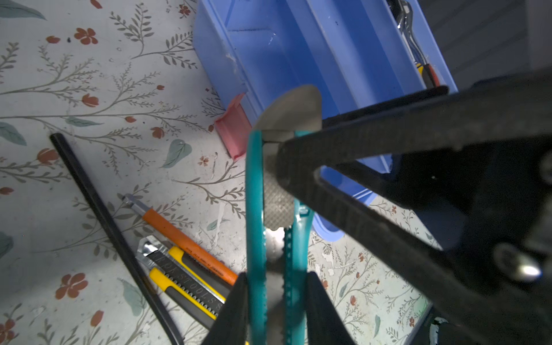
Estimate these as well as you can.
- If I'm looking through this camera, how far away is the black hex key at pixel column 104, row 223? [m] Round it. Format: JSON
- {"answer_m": 0.16}
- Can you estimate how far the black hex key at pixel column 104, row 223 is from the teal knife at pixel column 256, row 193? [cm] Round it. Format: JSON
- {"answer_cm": 15}
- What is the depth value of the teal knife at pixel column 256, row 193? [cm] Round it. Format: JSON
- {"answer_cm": 8}
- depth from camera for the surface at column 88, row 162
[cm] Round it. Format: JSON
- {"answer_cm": 16}
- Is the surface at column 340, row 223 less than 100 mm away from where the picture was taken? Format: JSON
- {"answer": true}
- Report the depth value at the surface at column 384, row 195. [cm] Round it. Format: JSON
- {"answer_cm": 12}
